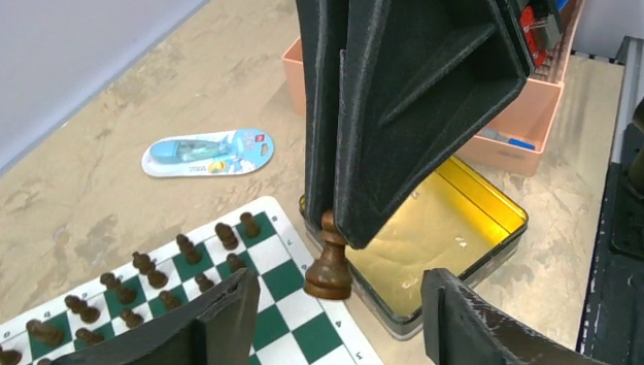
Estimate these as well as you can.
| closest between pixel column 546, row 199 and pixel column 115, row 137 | pixel column 546, row 199 |
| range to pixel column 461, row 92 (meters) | 0.148 |
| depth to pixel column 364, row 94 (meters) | 0.125 |
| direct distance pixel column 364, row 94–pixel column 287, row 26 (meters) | 0.685 |
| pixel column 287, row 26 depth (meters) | 0.765 |
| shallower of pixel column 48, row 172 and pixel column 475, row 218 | pixel column 475, row 218 |
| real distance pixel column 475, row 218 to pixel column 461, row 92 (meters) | 0.346 |
